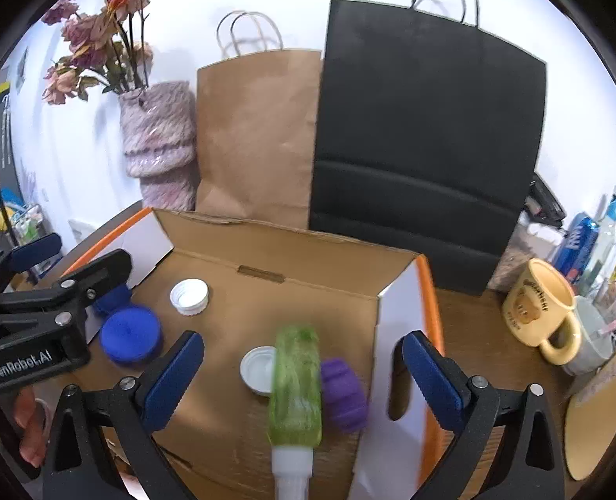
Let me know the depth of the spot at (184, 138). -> I'd say 0.307 meters.
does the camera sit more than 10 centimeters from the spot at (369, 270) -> yes
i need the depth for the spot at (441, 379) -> Somewhere near 0.067 meters.
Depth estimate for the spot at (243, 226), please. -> Approximately 0.243 meters.
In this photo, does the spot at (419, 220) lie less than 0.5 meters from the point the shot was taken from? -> yes
